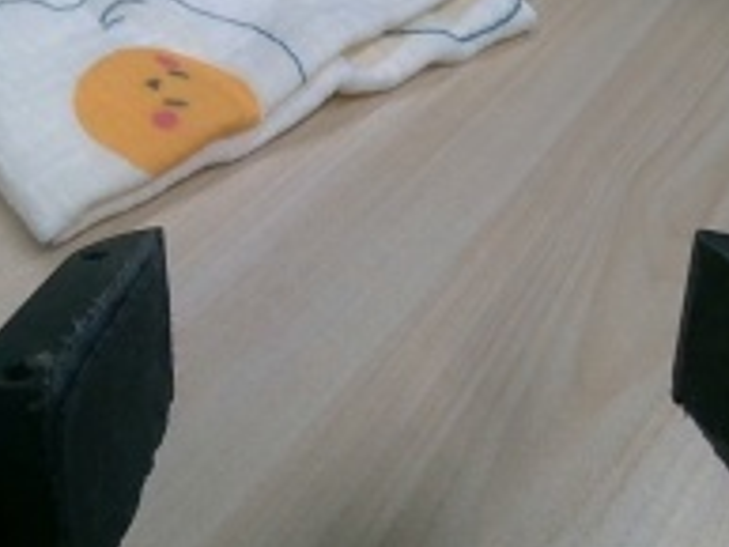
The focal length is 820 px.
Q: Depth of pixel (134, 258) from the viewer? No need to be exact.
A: Approximately 9 cm.
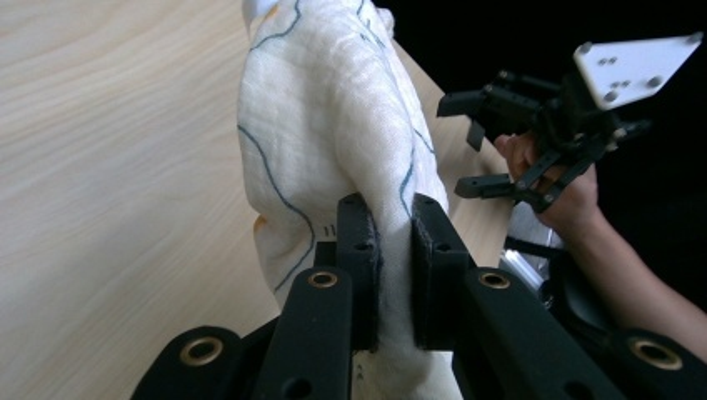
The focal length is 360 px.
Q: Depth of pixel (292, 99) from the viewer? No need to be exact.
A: Approximately 11 cm.
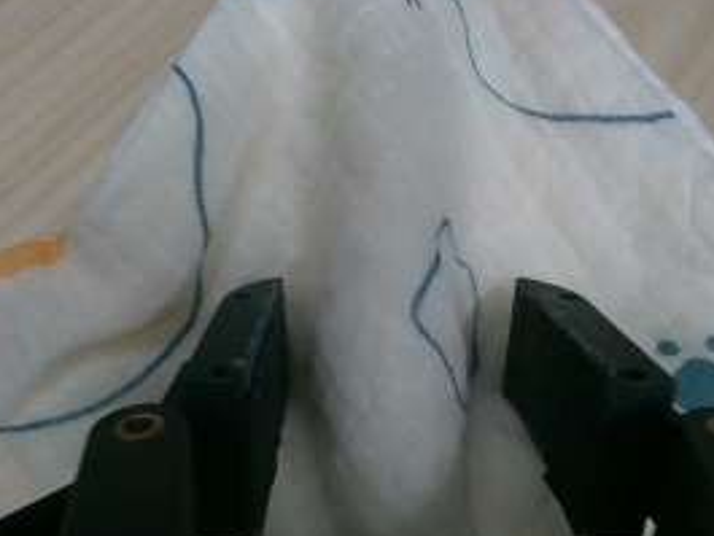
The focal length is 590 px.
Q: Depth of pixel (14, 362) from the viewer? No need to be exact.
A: Approximately 10 cm.
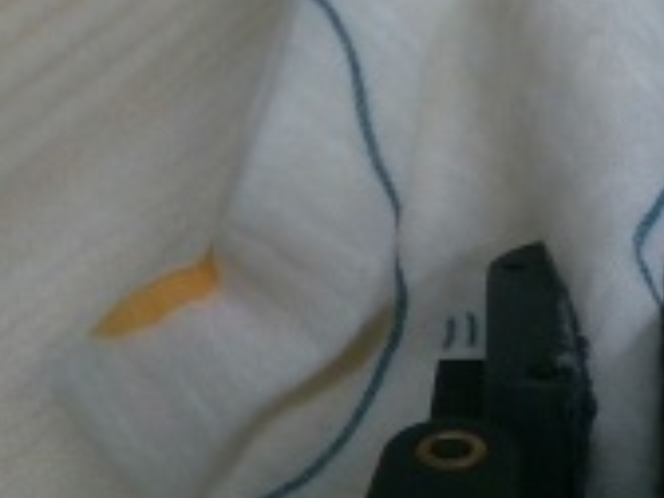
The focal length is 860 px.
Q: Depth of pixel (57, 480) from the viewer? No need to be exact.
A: Approximately 13 cm.
